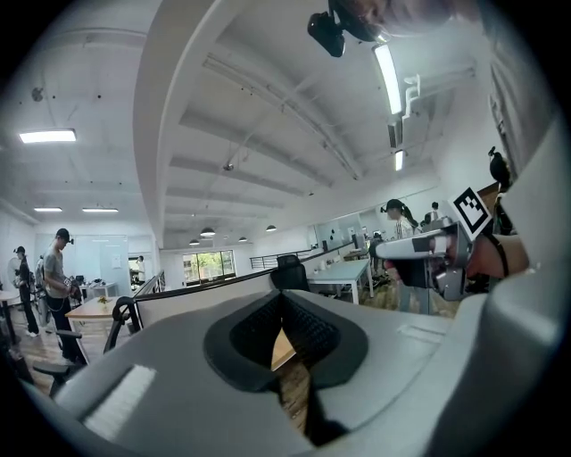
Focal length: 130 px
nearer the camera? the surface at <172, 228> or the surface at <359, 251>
From the camera's viewpoint, the closer of the surface at <172, 228> and the surface at <359, 251> is the surface at <359, 251>.

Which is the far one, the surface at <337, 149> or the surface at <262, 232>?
Comparing the surface at <337, 149> with the surface at <262, 232>, the object at greater depth is the surface at <262, 232>.

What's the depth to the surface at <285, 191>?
Measured from the camera, the surface at <285, 191> is 5.34 metres away.

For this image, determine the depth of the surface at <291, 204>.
The depth of the surface at <291, 204> is 6.32 metres.

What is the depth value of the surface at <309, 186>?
The surface at <309, 186> is at a depth of 5.57 metres.

